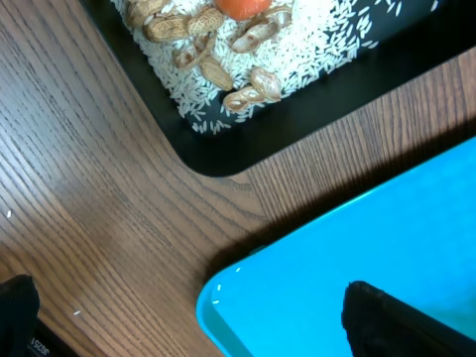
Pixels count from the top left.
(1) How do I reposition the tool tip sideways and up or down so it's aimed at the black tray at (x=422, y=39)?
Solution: Right 12.5 centimeters; up 6.5 centimeters
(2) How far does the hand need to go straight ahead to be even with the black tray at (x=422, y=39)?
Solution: 11.7 centimeters
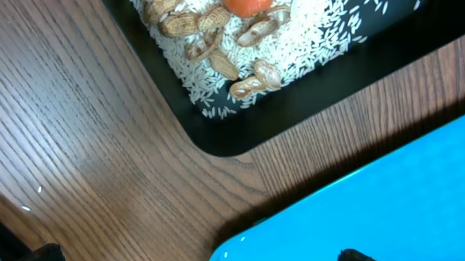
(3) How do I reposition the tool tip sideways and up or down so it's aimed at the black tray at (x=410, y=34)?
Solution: Right 12.6 centimeters; up 6.5 centimeters
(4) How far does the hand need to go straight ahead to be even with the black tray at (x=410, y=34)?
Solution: 11.5 centimeters
